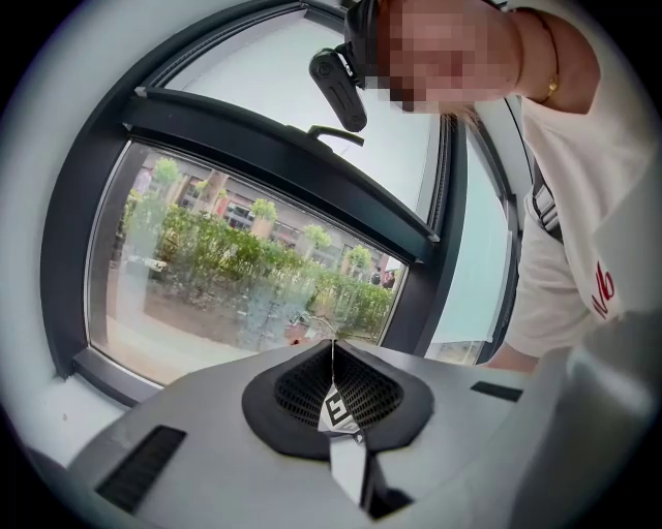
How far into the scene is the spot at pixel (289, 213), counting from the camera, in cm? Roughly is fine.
around 36 centimeters

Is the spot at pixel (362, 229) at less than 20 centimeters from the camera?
no

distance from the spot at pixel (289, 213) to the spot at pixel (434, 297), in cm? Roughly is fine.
around 46 centimeters

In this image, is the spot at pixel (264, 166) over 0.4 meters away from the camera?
no

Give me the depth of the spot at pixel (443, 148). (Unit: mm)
around 461 millimeters

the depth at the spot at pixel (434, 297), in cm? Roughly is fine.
around 40 centimeters

